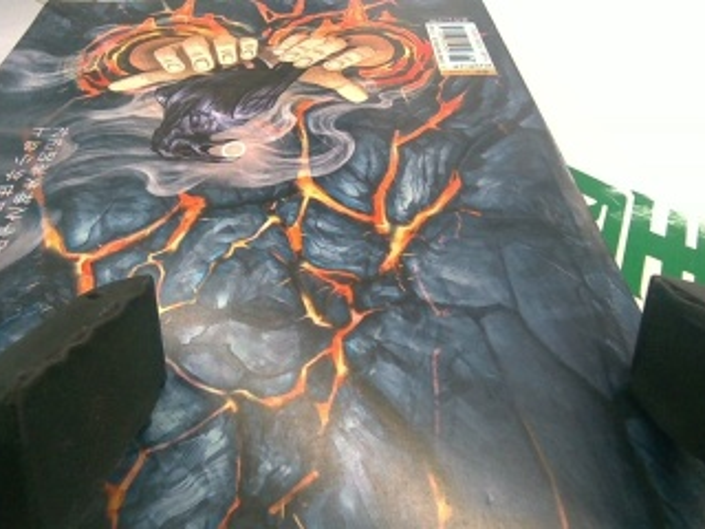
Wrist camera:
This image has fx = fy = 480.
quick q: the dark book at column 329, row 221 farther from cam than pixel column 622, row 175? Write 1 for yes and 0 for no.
0

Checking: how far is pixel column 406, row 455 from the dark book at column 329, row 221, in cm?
6

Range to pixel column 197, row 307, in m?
0.11

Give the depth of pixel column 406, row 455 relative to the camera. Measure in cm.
9

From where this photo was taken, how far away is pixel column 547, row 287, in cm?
11

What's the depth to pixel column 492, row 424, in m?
0.09

